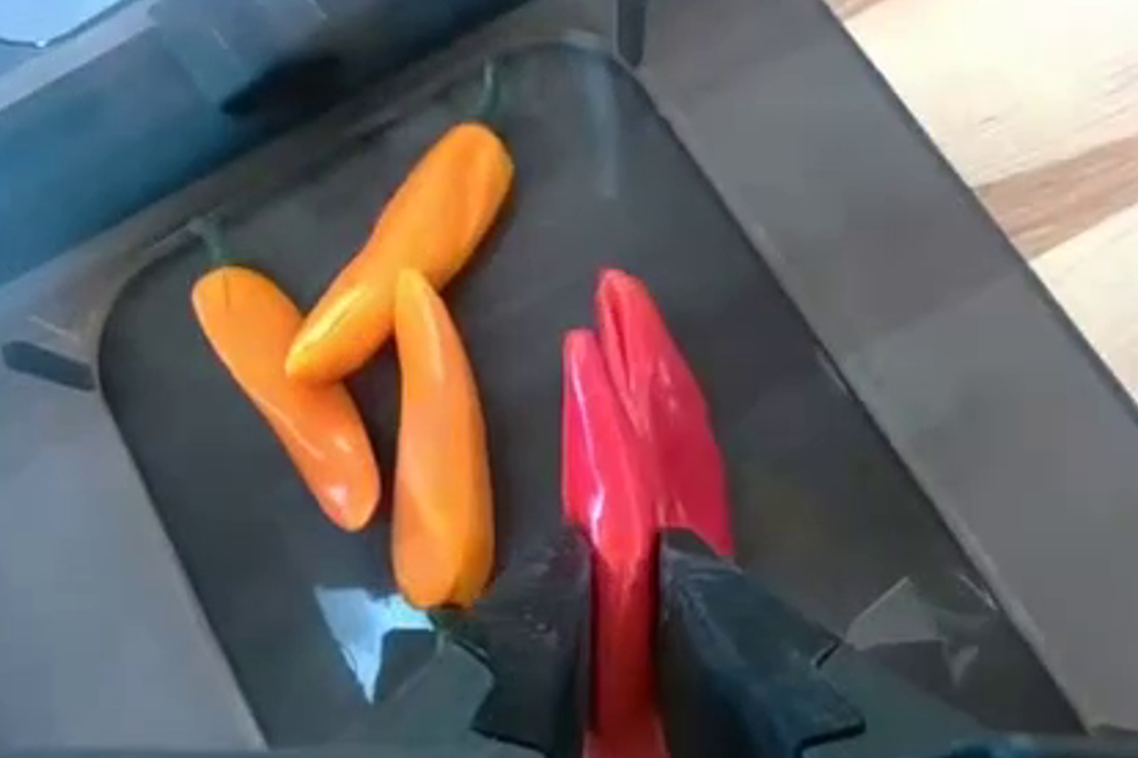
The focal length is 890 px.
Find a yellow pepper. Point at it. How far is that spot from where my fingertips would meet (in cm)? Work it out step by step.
Where the fingertips would meet: at (627, 575), depth ≈ 11.0 cm
Yellow pepper: at (438, 218), depth ≈ 15.6 cm
Forward = object depth − fingertip depth = 15.6 − 11.0 = 4.6 cm
Right of the fingertips ≈ -2.9 cm
Down from the fingertips ≈ -5.4 cm
Straight-line distance = √(forward² + right² + down²) = √(4.6² + (-2.9)² + (-5.4)²) = 7.7 cm
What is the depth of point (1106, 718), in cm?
14.1
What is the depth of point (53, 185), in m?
0.16
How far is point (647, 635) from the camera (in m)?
0.10
